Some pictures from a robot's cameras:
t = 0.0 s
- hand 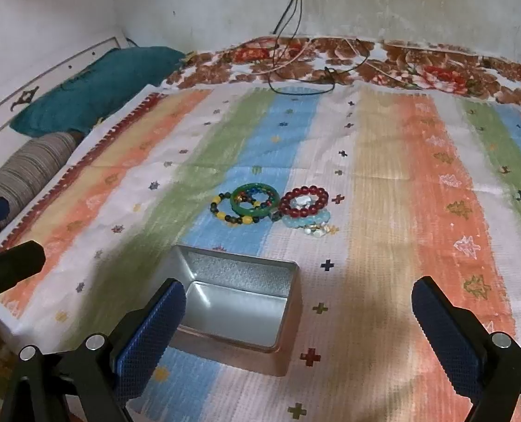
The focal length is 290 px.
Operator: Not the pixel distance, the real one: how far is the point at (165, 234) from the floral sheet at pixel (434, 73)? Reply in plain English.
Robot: The distance is about 837 mm.
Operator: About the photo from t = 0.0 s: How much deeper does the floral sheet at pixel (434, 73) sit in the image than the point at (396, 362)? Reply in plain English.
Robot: 450 mm behind.
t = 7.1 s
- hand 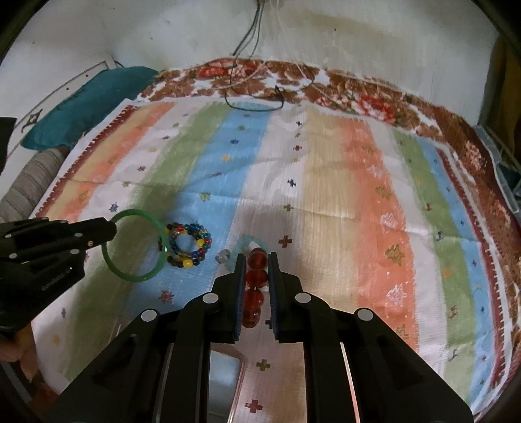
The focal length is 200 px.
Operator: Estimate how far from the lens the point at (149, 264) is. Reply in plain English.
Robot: Approximately 252 mm.
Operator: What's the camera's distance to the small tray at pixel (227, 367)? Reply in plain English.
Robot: It's about 135 mm away.
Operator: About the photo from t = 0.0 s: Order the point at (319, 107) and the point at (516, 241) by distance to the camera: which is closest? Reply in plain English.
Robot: The point at (516, 241), by the look of it.
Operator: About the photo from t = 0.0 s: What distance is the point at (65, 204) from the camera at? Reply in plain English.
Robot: It's about 505 mm away.
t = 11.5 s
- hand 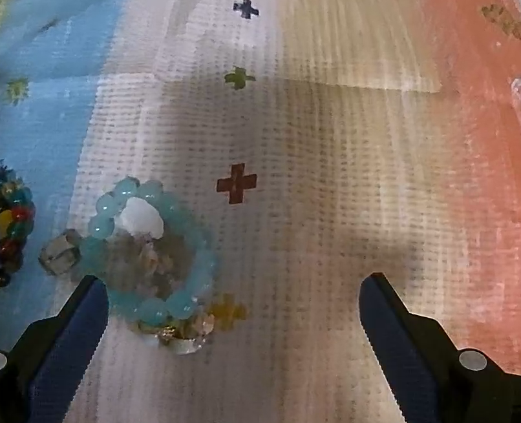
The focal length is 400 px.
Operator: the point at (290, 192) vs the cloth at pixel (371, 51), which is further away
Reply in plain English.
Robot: The cloth at pixel (371, 51) is the farther one.
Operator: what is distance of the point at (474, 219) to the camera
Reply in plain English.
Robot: About 175 mm from the camera.
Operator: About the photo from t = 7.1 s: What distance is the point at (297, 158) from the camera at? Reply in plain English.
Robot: The depth is 381 mm.
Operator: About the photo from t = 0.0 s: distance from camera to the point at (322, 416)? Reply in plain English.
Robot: 192 mm or so.
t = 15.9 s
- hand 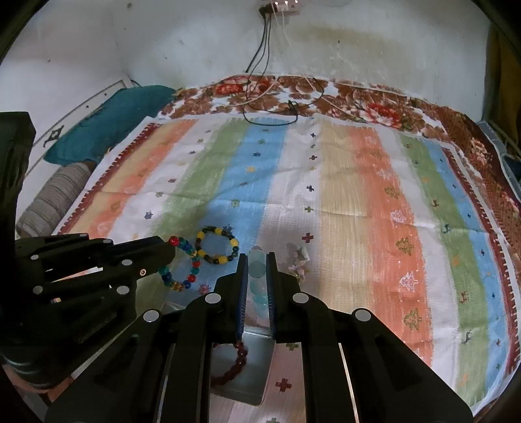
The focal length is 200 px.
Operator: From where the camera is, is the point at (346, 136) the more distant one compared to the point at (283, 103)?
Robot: No
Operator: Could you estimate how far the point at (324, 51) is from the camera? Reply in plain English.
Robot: Roughly 610 mm.
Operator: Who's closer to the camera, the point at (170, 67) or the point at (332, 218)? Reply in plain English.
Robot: The point at (332, 218) is closer to the camera.
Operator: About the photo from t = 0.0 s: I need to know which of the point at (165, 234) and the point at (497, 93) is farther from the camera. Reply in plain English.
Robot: The point at (497, 93) is the farther one.
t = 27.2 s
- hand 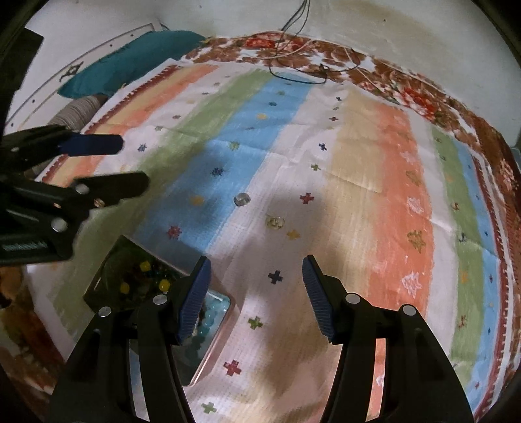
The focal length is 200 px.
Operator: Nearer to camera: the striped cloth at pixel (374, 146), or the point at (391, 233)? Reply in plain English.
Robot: The closer one is the point at (391, 233).
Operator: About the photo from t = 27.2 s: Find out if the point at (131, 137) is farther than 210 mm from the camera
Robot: Yes
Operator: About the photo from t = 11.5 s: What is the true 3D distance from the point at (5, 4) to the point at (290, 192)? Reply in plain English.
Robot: 269 mm or so.
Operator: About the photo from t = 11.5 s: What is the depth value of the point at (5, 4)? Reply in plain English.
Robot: Looks like 235 mm.
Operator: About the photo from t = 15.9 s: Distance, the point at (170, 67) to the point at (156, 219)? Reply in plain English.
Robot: ~929 mm
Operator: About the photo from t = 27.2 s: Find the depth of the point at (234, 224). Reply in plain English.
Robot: The point at (234, 224) sits about 247 mm away.
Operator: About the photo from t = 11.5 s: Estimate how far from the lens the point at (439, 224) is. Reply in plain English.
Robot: Approximately 174 mm.
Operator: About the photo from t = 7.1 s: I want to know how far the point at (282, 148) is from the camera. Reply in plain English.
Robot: That's 406 mm.
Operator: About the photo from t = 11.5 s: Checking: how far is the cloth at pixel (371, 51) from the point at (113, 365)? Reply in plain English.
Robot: It comes to 207 mm.
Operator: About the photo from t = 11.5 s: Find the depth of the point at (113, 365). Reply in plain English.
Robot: 153 mm or so.
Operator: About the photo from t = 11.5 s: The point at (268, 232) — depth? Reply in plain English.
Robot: Roughly 172 mm from the viewpoint.
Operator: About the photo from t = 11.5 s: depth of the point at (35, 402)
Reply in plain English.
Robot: Around 66 mm.
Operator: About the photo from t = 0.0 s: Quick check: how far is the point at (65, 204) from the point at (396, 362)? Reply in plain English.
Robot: approx 632 mm
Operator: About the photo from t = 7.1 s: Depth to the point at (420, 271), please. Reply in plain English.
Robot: 242 mm, roughly.
